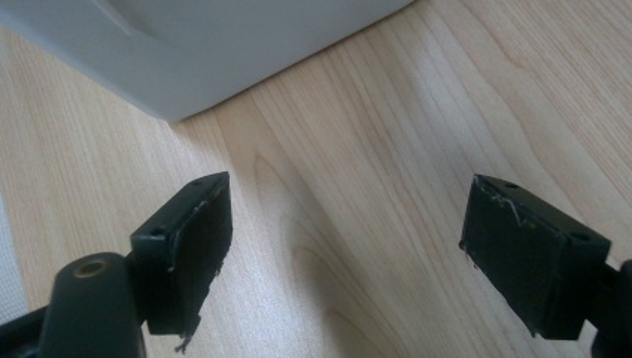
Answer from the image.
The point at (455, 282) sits 134 millimeters from the camera.
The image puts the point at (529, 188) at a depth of 139 millimeters.
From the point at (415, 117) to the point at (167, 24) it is 107 millimeters.
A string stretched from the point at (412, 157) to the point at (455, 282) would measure 56 millimeters.
